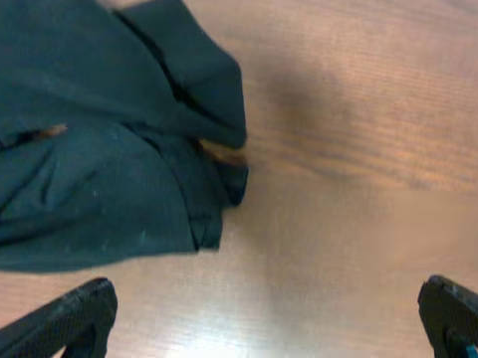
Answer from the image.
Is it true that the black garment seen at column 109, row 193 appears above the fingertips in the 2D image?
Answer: Yes.
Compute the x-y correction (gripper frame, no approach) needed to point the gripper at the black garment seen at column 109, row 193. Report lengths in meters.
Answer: To line the gripper up with the black garment seen at column 109, row 193 in its own frame, it should move 0.137 m left and 0.060 m down.
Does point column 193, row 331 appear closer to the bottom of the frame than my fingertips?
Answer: Yes.
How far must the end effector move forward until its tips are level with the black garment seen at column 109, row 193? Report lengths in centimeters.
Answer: 17.2 cm ahead.
